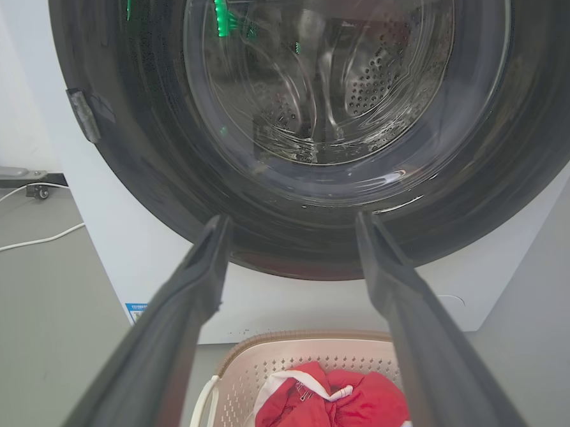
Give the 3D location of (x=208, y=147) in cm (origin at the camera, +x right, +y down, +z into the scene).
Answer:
(-8.1, -7.0, 33.6)

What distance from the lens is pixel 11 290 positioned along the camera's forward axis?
27.83 inches

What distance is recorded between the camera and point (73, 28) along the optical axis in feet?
0.795

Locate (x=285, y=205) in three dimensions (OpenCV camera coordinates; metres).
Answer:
(0.000, -0.009, 0.367)

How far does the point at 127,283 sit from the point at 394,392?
388 millimetres

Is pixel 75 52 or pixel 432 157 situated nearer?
pixel 75 52

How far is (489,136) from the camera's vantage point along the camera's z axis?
306 millimetres

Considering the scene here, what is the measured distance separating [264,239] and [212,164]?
4.11 inches

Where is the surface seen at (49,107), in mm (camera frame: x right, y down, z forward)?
(-226, -102, 307)

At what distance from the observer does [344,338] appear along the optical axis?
0.437m

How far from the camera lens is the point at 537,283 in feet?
2.237

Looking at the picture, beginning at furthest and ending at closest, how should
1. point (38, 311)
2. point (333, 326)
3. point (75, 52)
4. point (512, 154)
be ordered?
point (38, 311) → point (333, 326) → point (512, 154) → point (75, 52)

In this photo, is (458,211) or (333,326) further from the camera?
(333,326)

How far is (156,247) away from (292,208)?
186 mm

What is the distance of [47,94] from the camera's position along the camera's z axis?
298 mm

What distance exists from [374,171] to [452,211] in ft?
0.336

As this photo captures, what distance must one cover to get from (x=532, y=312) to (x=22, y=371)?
976 millimetres

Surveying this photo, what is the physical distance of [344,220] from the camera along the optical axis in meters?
0.371

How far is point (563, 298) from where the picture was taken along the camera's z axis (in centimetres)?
64.2

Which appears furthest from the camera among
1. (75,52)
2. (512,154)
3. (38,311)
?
(38,311)

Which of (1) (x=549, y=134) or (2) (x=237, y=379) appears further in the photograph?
(2) (x=237, y=379)

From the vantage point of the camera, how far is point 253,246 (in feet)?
1.233

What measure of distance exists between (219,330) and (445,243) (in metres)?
0.377
